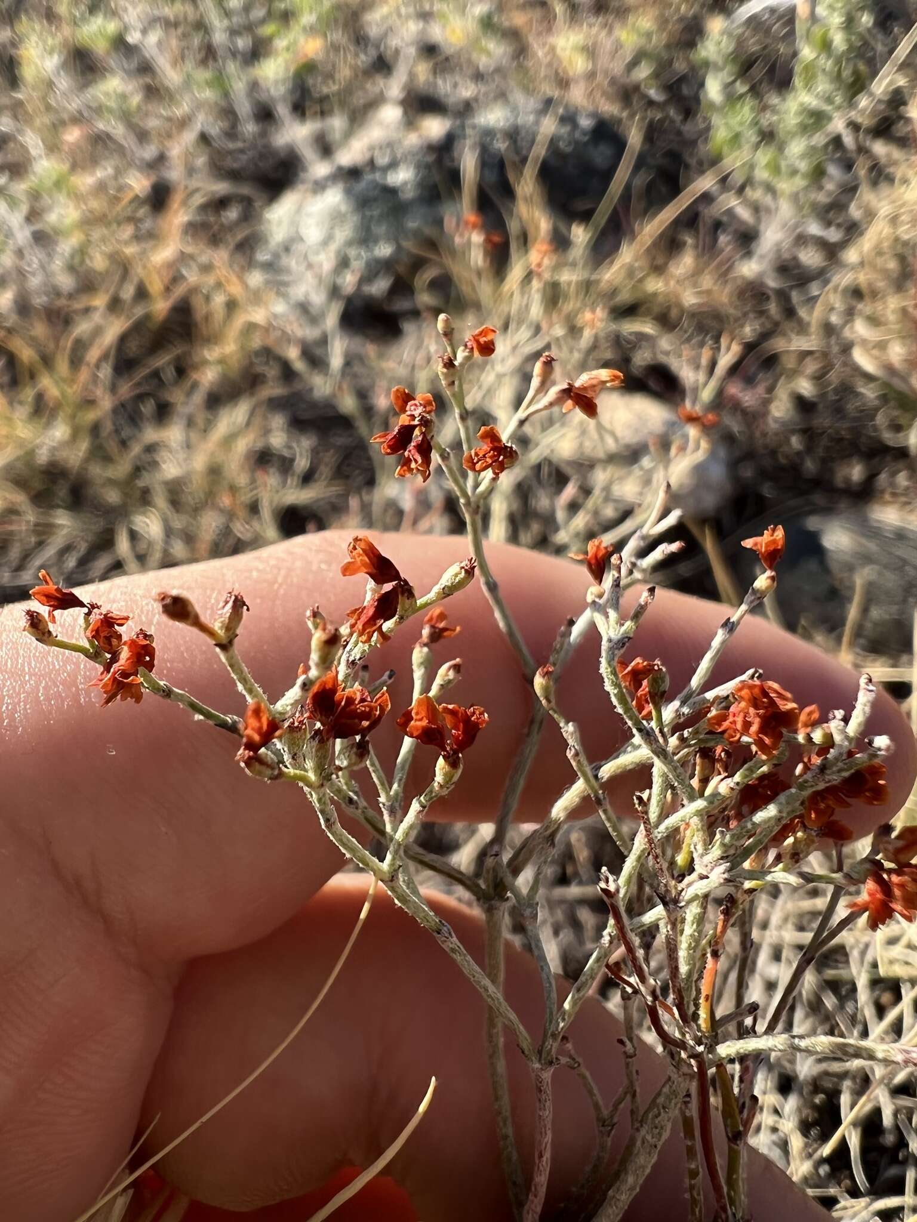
Distance of the spot at (94,953) from the lens (inches)? A rough figure will do. Answer in JSON.
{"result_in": 5}
quick q: the red-orange flower at pixel (757,716) under 3 inches from the cam? Answer in JSON.
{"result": false}
Could you estimate how far the spot at (301,837) is from the camera (inches)? A rough figure will do. Answer in JSON.
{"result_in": 5}
How far into the scene is the small orange flower cluster at pixel (100,637), counting from the camera (inches)? A rough figure will do. Answer in JSON.
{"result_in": 4}
How far away does the spot at (78,801) sit from the point where this was shot (inches)? A rough figure will do. Answer in JSON.
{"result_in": 5}
From where this photo was taken, how far away is the spot at (465,1034) (inches)? A rough figure will do. Answer in JSON.
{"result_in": 6}
